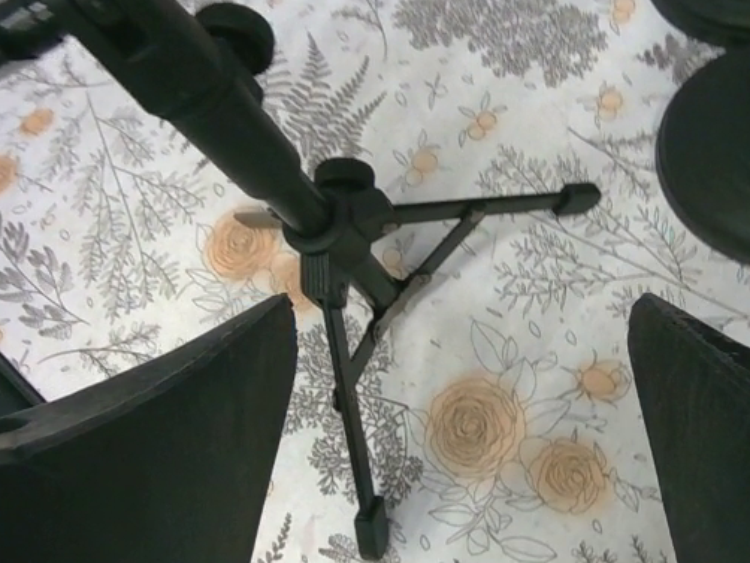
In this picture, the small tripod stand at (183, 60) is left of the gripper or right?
left

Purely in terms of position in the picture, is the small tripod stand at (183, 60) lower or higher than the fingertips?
higher

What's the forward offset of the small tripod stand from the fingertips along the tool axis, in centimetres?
2.9

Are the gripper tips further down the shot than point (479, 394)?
no

